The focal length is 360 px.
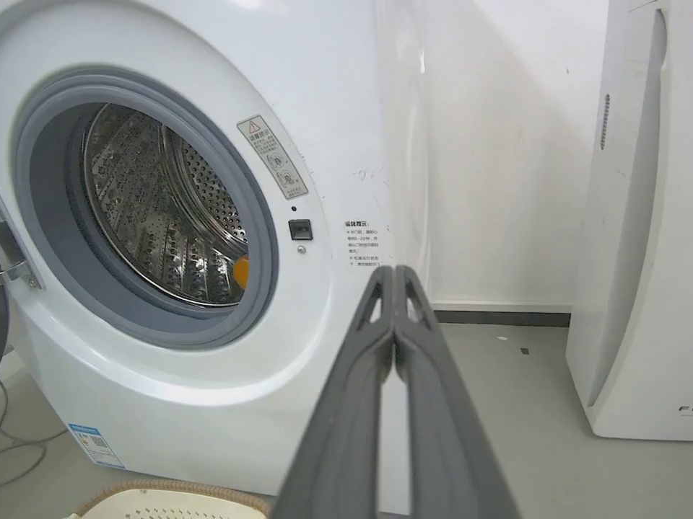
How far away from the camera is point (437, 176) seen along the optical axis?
79.3 cm

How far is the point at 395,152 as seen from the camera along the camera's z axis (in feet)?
1.062

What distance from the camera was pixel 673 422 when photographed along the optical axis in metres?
0.516

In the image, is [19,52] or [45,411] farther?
[45,411]

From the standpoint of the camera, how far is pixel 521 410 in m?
0.673

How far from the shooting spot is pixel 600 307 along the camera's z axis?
53.3 centimetres

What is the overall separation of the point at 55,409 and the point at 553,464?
2.798 ft

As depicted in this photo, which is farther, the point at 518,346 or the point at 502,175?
the point at 518,346

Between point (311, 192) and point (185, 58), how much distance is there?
0.524 ft

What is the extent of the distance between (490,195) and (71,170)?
746 mm

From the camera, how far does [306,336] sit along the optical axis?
433 millimetres

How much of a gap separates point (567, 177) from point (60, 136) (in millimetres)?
854

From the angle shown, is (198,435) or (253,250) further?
(198,435)

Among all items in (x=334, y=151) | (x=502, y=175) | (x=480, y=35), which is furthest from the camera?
(x=502, y=175)

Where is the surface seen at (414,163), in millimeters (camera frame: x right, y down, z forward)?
(97, -136, 493)

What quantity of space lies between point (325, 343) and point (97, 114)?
40.7cm

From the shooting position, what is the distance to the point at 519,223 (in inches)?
30.80

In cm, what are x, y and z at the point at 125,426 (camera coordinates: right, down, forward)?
(-35.3, 26.9, 60.3)

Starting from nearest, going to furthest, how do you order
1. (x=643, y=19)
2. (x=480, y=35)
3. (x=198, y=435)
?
(x=643, y=19), (x=198, y=435), (x=480, y=35)

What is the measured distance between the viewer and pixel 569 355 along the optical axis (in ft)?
2.270

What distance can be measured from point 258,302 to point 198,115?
0.206 metres

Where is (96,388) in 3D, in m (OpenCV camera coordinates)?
(-0.376, 0.195, 0.571)

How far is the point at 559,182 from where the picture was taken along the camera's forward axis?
2.350 ft
